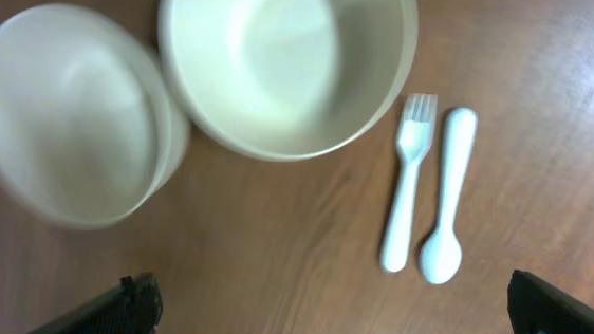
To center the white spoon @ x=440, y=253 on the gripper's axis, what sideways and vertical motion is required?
It's 10.0 cm right and 12.4 cm down in the gripper's frame.
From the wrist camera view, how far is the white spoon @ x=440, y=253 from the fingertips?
Close to 23.4 cm.
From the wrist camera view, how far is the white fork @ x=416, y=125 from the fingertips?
Close to 21.5 cm.
